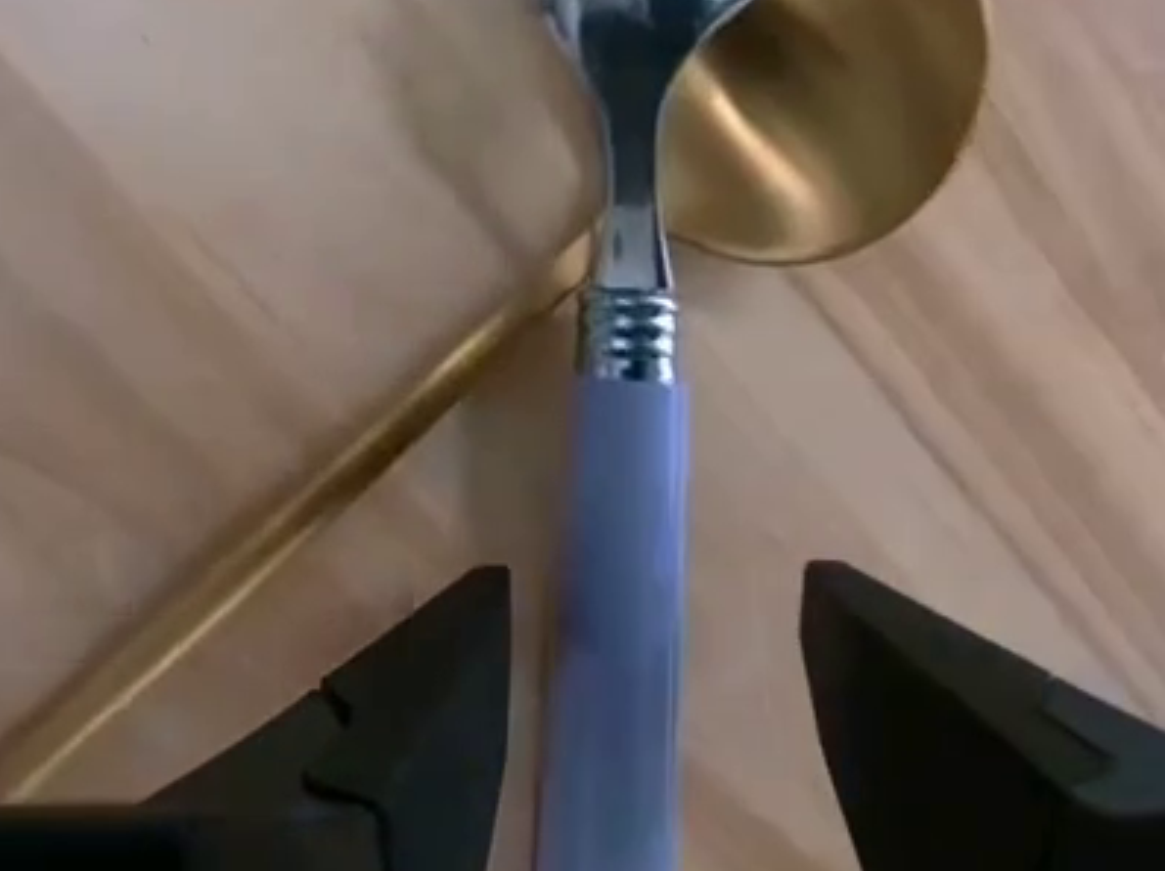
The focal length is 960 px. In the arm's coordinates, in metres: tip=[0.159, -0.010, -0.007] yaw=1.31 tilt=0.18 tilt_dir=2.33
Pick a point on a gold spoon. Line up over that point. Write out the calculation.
Gold spoon: at (831, 89)
Spot straight below the gripper: (661, 597)
Offset right in the picture ≈ 0.020 m
Offset up in the picture ≈ 0.058 m
Picture right, in the arm's axes = (cos(yaw), sin(yaw)) = (cos(1.31), sin(1.31)) = (0.258, 0.966)
Picture up, in the arm's axes = (-sin(yaw), cos(yaw)) = (-0.966, 0.258)
Move = offset right * picture right + offset up * picture up = 0.020 * (0.258, 0.966) + 0.058 * (-0.966, 0.258) = (-0.051, 0.034) m
Goal = tip + move = (0.159, -0.010) + (-0.051, 0.034) = (0.108, 0.024) m
Distance to move = sqrt((-0.051)^2 + 0.034^2) = 0.061 m
Already lined up (within 0.02 m)? 0.061 >= 0.02, so no
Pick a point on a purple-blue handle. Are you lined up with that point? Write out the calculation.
Purple-blue handle: at (608, 749)
Spot straight below the gripper: (661, 597)
Offset right in the picture ≈ -0.006 m
Offset up in the picture ≈ -0.019 m
Picture right, in the arm's axes = (cos(yaw), sin(yaw)) = (cos(1.31), sin(1.31)) = (0.258, 0.966)
Picture up, in the arm's axes = (-sin(yaw), cos(yaw)) = (-0.966, 0.258)
Move = offset right * picture right + offset up * picture up = -0.006 * (0.258, 0.966) + (-0.019) * (-0.966, 0.258) = (0.017, -0.011) m
Goal = tip + move = (0.159, -0.010) + (0.017, -0.011) = (0.176, -0.021) m
Distance to move = sqrt(0.017^2 + (-0.011)^2) = 0.02025 m
Lined up (within 0.02 m)? 0.02025 >= 0.02, so no
